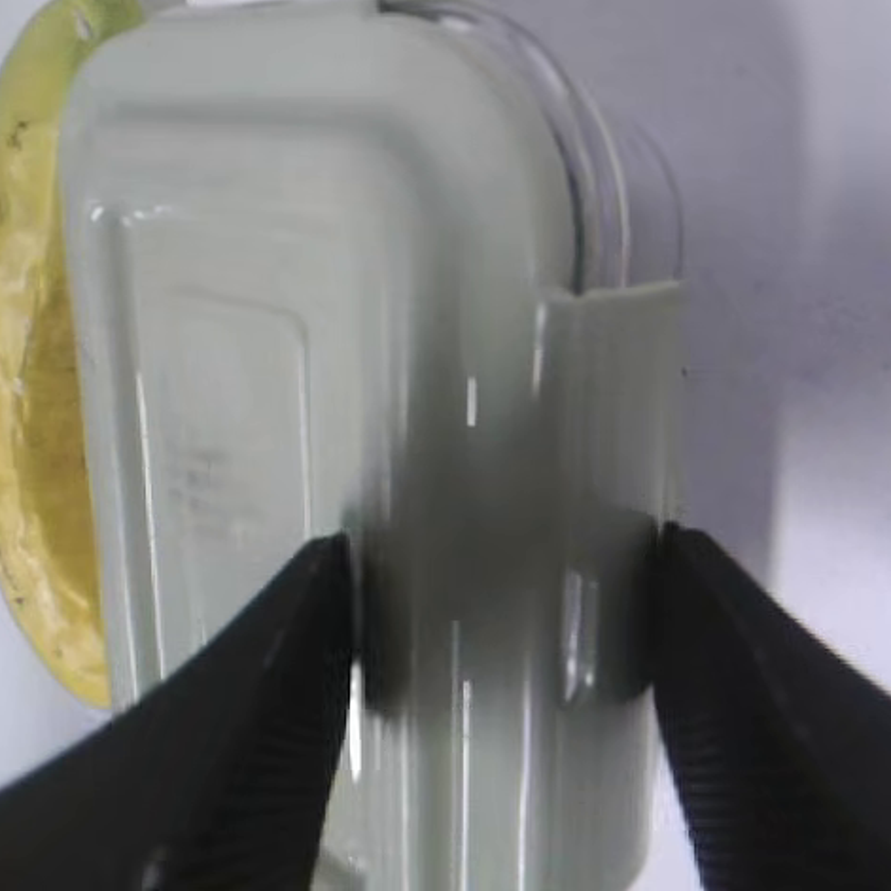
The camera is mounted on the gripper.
Checking alignment with the box located at [280, 362]: does the arm go left or right?
(A) right
(B) left
(B)
How far ahead, along the approach direction, is the banana located at [14, 419] from the gripper fingers?
(A) 0.11 metres
(B) 0.22 metres
(C) 0.45 metres
(A)
What's the depth to the box located at [280, 362]?
(A) 0.02 metres
(B) 0.11 metres
(C) 0.05 metres
(B)
Would lining up on the banana located at [14, 419] mean heading right?
(A) No
(B) Yes
(A)
What's the image-vertical offset of the box located at [280, 362] from the gripper's line in the wrist camera?
(A) 0.03 metres up
(B) 0.03 metres down
(A)
